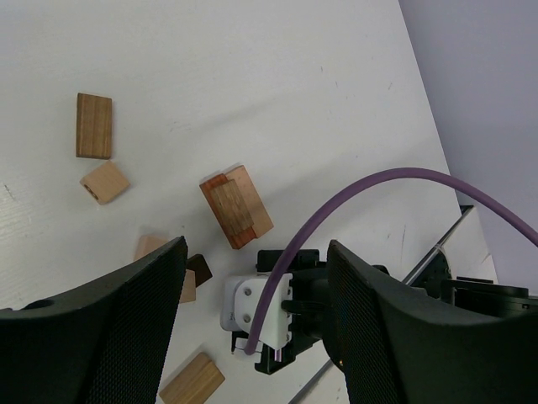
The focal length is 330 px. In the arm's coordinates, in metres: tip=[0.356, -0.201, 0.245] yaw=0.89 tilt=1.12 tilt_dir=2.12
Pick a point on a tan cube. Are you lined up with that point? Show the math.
Tan cube: pixel (105, 183)
Where the gripper would land, going straight down: (136, 244)
Gap right in the image ≈ -0.037 m
Gap up in the image ≈ 0.055 m
Image right, in the arm's axes = (cos(yaw), sin(yaw)) = (cos(0.89), sin(0.89)) = (0.629, 0.777)
Image up, in the arm's axes = (-sin(yaw), cos(yaw)) = (-0.777, 0.629)
Move = gap right × image right + gap up × image up = -0.037 × (0.629, 0.777) + 0.055 × (-0.777, 0.629) = (-0.066, 0.006) m
Target = tip + move = (0.356, -0.201) + (-0.066, 0.006) = (0.290, -0.195) m
Length of the move = √((-0.066)² + 0.006²) = 0.066 m
Lined up (within 0.02 m)? 0.066 ≥ 0.02, so no
